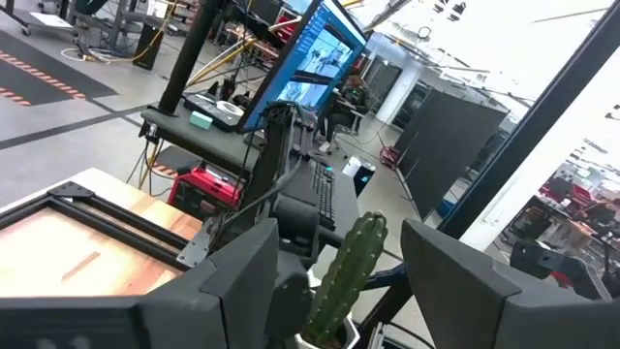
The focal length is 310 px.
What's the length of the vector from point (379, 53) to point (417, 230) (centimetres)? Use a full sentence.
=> The estimated distance from point (417, 230) to point (379, 53) is 547.8 centimetres.
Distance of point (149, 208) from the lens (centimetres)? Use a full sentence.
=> From the viewpoint of this photo, point (149, 208) is 75.6 centimetres away.
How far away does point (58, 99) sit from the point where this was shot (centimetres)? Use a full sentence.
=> In this image, the depth of point (58, 99) is roughly 250.2 centimetres.
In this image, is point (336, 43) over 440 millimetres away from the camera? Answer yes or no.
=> yes
